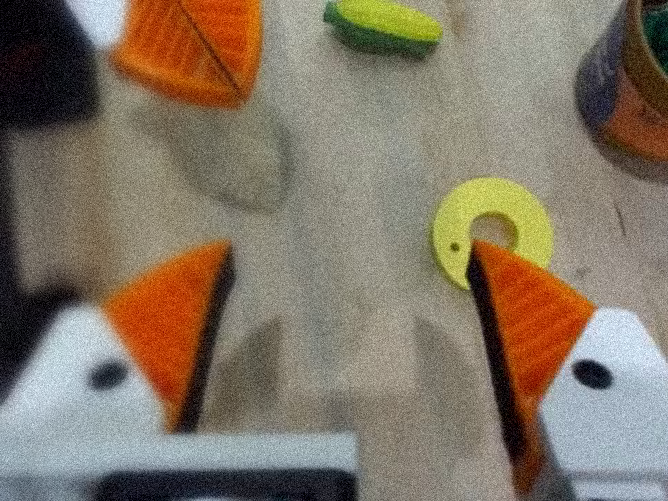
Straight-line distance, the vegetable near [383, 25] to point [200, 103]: 8.2 in.
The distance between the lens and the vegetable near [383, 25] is 15.1 in.
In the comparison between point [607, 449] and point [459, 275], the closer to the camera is point [607, 449].
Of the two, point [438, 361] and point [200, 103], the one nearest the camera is point [200, 103].
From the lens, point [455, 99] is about 15.9 in away.
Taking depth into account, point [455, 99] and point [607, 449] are 13.6 in apart.
